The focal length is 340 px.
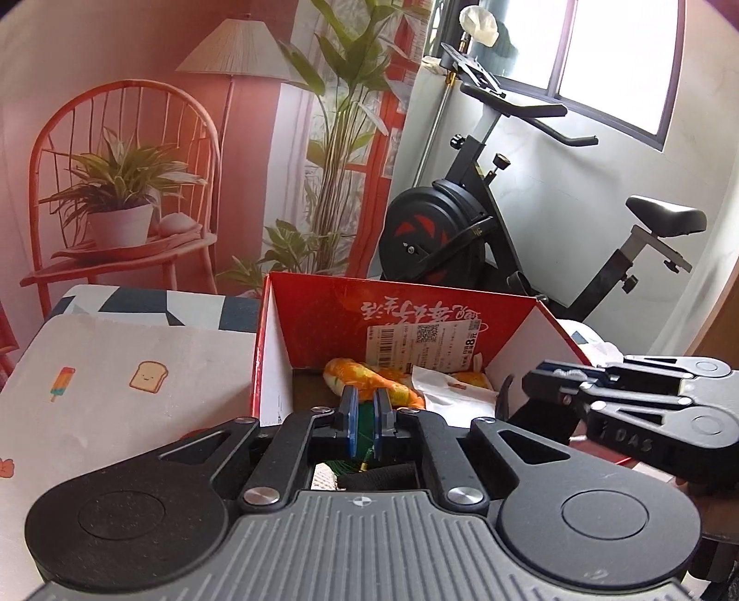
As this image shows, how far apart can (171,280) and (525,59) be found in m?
1.593

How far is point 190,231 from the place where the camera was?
2.197ft

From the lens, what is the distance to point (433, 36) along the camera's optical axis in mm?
1271

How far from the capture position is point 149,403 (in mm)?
300

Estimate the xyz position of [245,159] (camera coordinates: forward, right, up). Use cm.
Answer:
(65.6, -25.2, 32.6)

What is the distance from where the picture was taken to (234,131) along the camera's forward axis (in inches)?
23.72

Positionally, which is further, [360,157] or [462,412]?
[360,157]

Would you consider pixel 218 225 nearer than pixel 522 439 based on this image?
No

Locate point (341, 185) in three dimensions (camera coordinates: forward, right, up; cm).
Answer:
(84.7, -5.6, 32.6)

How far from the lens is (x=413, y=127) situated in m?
1.278

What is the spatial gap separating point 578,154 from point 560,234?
0.304 metres

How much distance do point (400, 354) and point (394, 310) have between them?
58 millimetres

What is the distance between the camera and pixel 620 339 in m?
0.981

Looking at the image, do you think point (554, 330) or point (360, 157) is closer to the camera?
point (554, 330)

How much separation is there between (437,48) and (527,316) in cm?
152.5

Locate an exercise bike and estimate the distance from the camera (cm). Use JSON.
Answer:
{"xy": [462, 231], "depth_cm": 106.1}

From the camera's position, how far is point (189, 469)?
6.4 cm

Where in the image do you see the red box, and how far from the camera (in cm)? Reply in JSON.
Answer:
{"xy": [324, 319], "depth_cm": 34.0}

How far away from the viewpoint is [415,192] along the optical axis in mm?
1194

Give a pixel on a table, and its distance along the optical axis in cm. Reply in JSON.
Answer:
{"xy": [116, 370], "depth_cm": 31.9}
